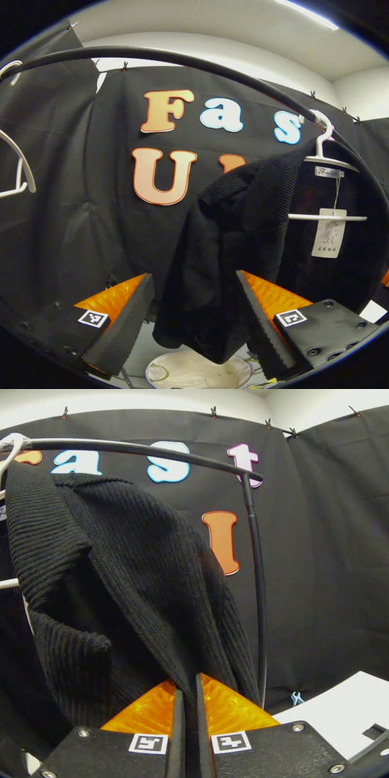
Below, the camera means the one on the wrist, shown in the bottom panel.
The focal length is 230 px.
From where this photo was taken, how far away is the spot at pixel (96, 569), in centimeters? approximately 12 cm
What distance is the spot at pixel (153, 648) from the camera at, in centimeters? approximately 12 cm
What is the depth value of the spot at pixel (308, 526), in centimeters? approximately 119 cm
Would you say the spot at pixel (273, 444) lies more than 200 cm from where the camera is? no
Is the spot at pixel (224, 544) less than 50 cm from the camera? no
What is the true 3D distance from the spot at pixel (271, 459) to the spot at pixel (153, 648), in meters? approximately 1.41 m
